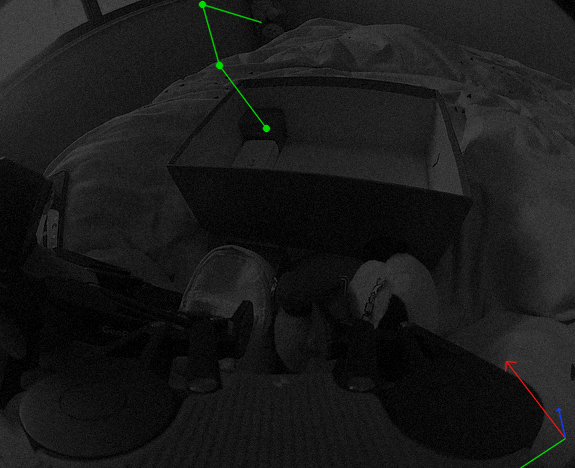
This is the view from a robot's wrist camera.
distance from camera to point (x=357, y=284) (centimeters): 18
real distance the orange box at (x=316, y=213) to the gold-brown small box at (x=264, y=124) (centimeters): 20
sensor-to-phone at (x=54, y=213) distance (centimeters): 24
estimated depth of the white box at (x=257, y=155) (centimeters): 38
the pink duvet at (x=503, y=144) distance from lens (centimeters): 26
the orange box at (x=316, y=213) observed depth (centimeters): 25
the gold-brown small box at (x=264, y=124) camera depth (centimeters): 38
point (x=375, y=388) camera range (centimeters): 5
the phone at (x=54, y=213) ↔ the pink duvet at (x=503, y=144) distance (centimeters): 60
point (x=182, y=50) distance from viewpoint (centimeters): 127
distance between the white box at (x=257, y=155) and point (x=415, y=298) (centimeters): 30
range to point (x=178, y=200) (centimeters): 35
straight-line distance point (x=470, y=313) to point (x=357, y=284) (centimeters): 15
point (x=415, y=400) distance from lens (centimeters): 5
